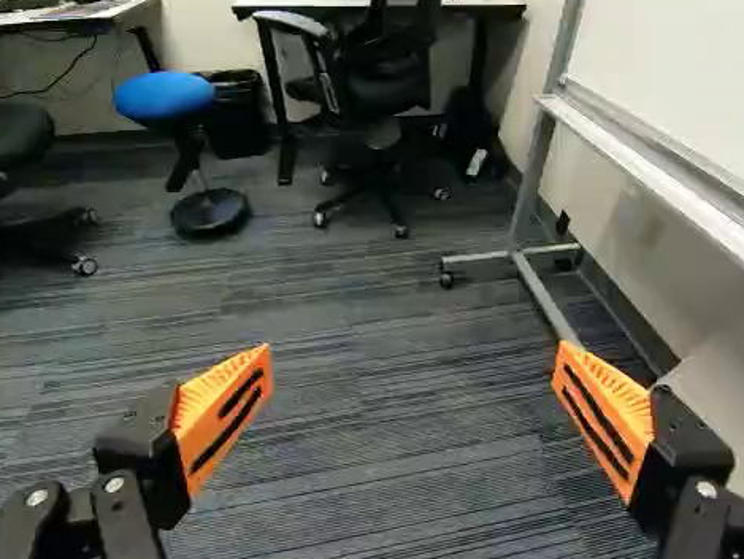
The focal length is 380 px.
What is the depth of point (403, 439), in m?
0.990
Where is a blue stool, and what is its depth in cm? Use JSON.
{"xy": [165, 100], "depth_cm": 122.4}
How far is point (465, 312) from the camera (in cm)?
132.1
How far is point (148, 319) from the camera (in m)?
1.280
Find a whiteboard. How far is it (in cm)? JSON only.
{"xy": [736, 29], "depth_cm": 54.3}
